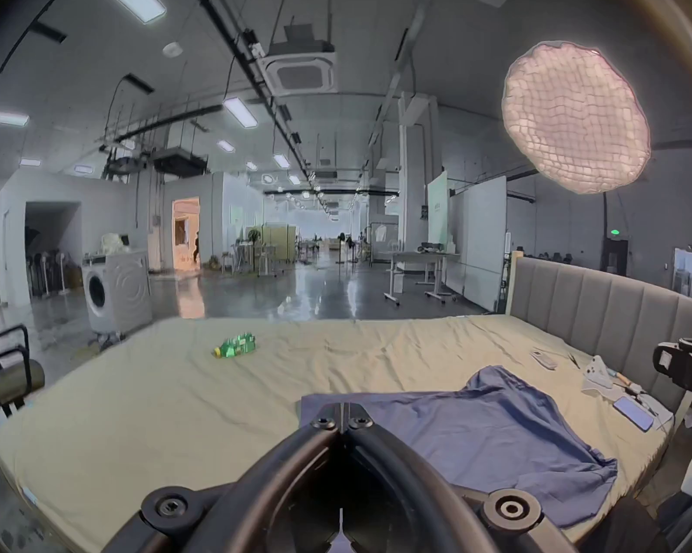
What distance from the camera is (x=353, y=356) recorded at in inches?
32.06

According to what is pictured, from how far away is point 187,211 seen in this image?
6.52 metres

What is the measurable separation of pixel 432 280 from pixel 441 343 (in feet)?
15.08

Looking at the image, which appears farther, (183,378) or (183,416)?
(183,378)

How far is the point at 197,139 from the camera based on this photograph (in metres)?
6.01

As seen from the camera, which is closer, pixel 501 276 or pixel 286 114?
pixel 501 276

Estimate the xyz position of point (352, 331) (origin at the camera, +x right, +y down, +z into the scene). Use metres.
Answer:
(0.029, 0.239, 1.052)

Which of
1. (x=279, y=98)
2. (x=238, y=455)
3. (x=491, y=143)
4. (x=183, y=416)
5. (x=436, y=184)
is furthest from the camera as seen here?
(x=491, y=143)

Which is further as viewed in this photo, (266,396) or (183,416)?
(266,396)

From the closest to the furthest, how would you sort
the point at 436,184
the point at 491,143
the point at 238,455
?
the point at 238,455, the point at 436,184, the point at 491,143

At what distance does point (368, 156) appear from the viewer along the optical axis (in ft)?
25.11

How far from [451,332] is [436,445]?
2.320 ft

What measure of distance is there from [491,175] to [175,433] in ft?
31.64

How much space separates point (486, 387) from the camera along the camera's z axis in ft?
1.80

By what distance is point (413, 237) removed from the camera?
6.24 meters

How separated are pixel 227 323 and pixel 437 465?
108.8cm

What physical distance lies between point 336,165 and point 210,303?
20.864 feet

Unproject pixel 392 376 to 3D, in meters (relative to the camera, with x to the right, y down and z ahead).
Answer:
(0.141, 0.295, 0.687)

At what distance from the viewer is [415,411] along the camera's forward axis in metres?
0.51

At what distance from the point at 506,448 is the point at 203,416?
0.68 metres

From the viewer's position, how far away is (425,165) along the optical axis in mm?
6042

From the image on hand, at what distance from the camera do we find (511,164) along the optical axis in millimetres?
6992

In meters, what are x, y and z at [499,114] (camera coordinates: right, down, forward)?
(4.688, -5.090, 5.627)
